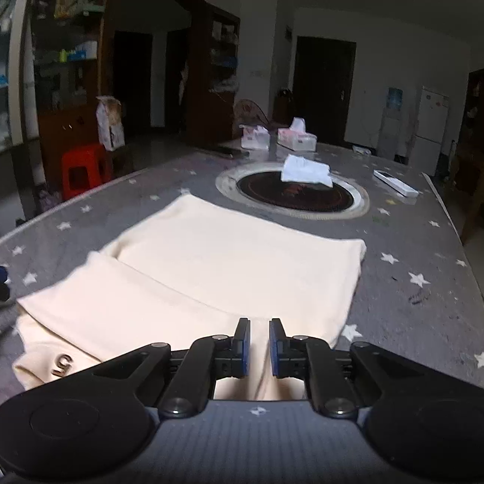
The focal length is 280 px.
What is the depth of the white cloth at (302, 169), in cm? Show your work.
Physical size ≈ 11.7 cm
Edge pixels: (282, 167), (330, 173)
Apparent size = √((330 - 282)² + (173 - 167)²) = 48 px
Distance from the camera = focal length · physical size / apparent size = 280 · 11.7 / 48 = 68.2 cm
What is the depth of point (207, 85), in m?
3.284
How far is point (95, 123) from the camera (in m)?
1.828
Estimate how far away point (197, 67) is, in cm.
310.5
